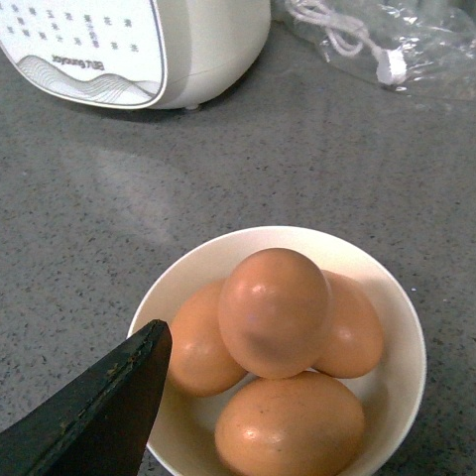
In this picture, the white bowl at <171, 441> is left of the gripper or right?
left
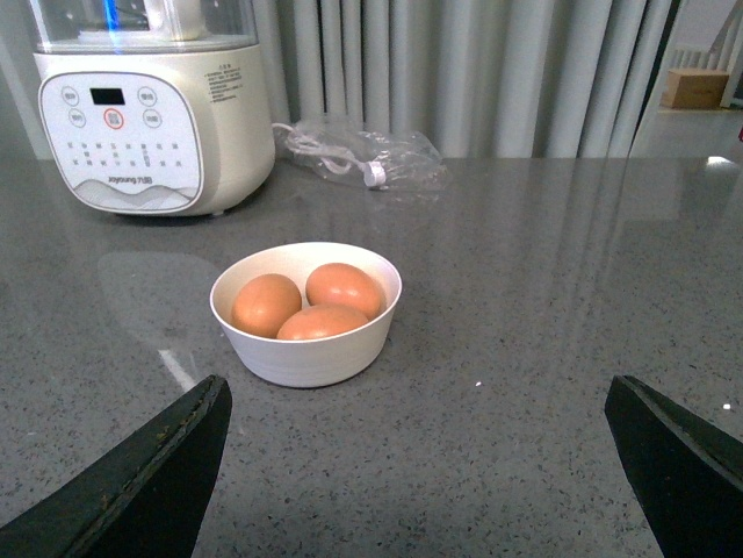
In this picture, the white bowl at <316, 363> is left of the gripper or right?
left
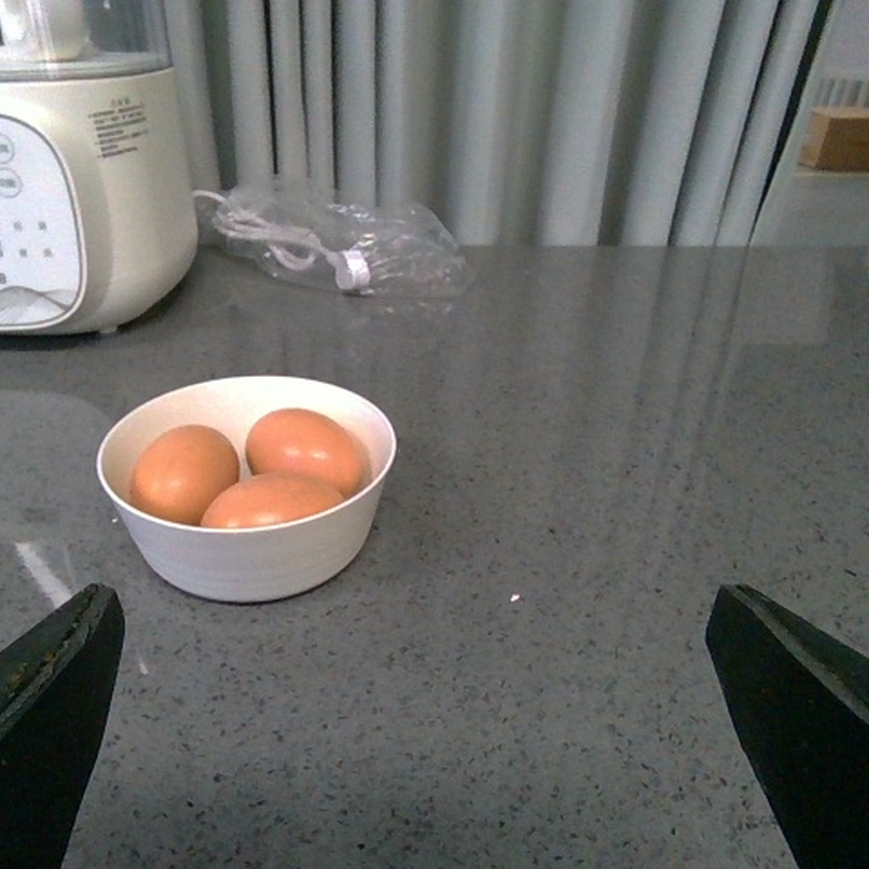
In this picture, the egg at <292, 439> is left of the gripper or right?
left
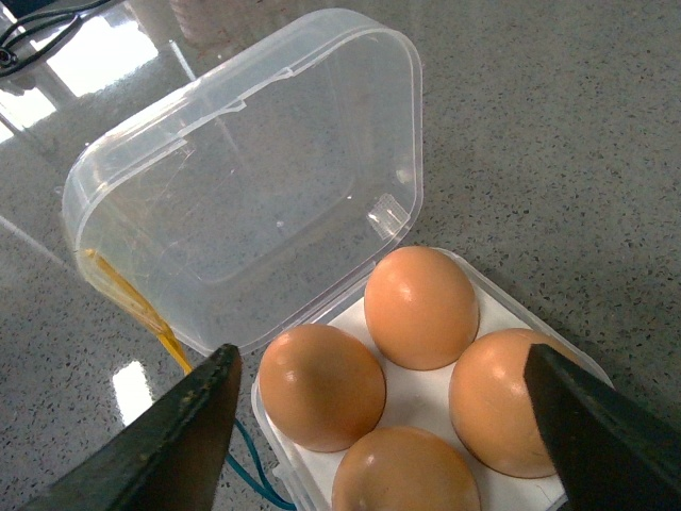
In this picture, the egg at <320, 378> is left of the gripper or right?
left
